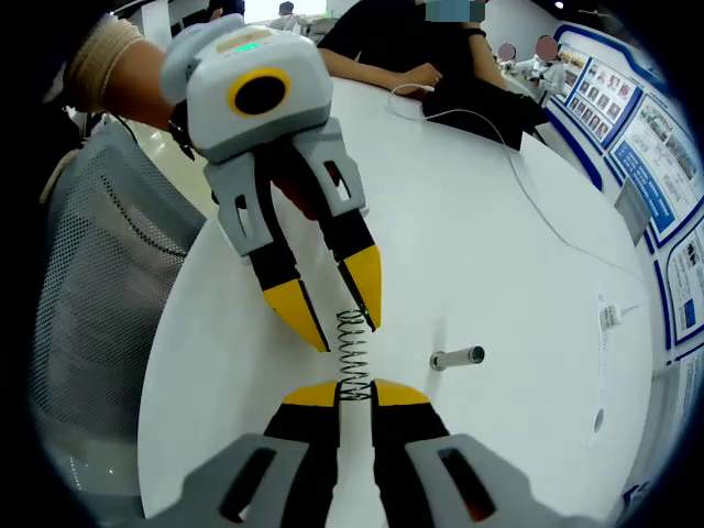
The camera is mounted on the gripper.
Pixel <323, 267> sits 20.0 centimeters from the camera.
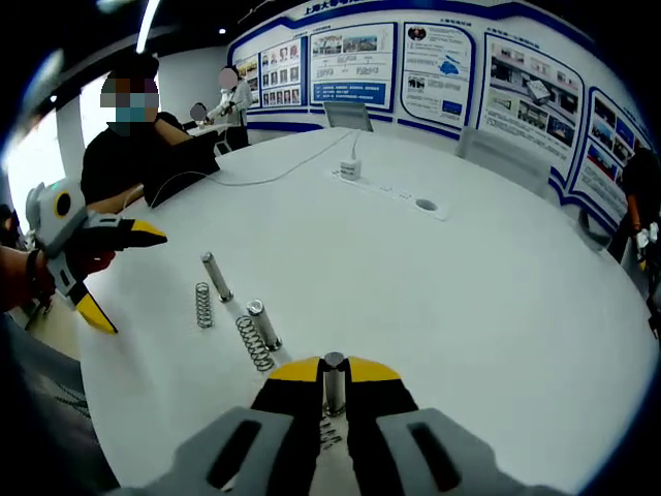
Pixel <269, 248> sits 27.0 centimeters from the camera.
